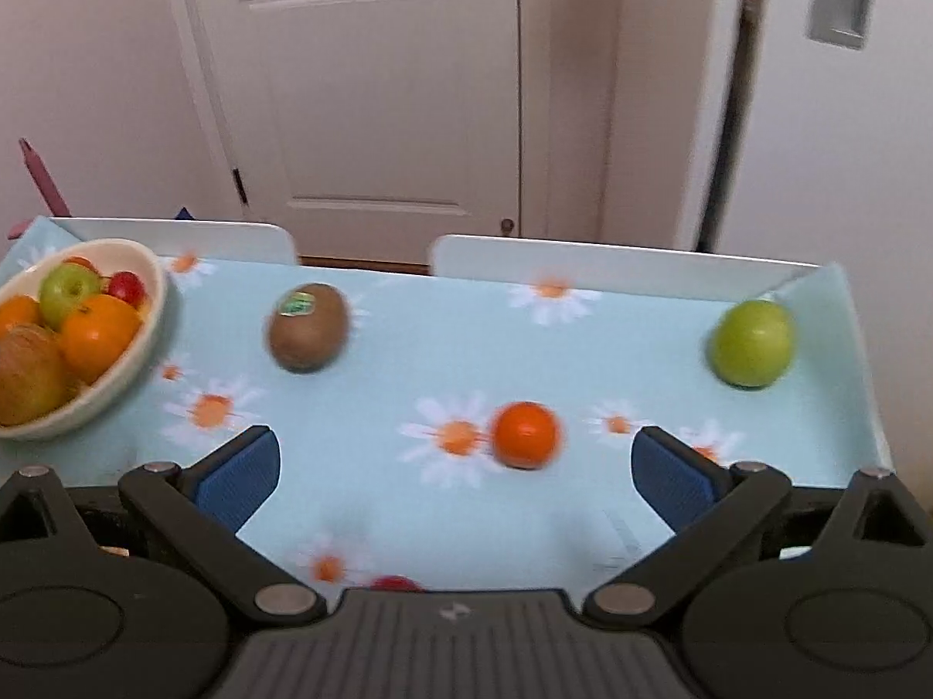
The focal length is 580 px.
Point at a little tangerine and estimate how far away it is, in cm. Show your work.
Location: (523, 429)
Endpoints: (491, 435), (560, 435)
Apparent size = 560 - 491 = 69 px
Actual size ≈ 3.5 cm
Depth = focal length × actual size / apparent size = 580 × 3.5 / 69 = 29.4 cm
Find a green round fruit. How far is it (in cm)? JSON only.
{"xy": [751, 348], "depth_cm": 30.2}
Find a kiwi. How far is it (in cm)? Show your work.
Location: (309, 324)
Endpoints: (267, 327), (349, 327)
Apparent size = 349 - 267 = 82 px
Actual size ≈ 5.1 cm
Depth = focal length × actual size / apparent size = 580 × 5.1 / 82 = 36.1 cm
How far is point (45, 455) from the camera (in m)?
0.307
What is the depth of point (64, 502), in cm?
7.0
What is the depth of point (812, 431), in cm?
28.8
